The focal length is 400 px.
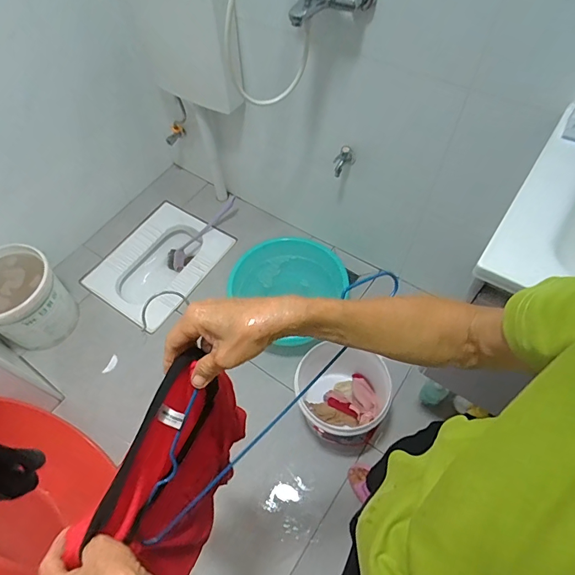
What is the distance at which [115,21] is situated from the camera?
1404 mm

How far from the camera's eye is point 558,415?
0.258m

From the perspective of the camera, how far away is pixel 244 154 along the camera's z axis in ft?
5.002

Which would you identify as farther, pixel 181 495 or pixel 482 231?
pixel 482 231

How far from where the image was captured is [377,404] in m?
1.277

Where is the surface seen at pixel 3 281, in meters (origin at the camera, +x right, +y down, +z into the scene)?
(-1.010, -0.020, 1.381)

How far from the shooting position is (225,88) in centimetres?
127.4

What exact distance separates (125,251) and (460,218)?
4.554 feet

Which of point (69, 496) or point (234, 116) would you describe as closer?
point (69, 496)

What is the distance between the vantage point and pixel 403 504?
16.64 inches

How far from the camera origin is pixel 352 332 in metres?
0.388

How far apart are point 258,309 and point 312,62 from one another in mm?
945

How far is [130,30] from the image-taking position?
1.389 meters

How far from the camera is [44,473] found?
3.794ft

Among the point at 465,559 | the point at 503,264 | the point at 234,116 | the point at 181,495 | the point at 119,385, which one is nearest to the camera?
the point at 465,559

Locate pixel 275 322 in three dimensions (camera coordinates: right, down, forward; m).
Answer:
(-0.011, 0.030, 0.355)

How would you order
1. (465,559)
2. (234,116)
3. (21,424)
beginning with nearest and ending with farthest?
(465,559) → (21,424) → (234,116)

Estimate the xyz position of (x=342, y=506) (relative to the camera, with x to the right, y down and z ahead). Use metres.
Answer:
(0.159, 0.640, 1.193)

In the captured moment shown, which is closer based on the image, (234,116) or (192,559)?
(192,559)

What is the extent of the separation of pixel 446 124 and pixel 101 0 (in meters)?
1.249

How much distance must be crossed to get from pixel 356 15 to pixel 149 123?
3.715ft

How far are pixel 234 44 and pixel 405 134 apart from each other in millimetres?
587

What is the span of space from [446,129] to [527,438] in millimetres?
1106
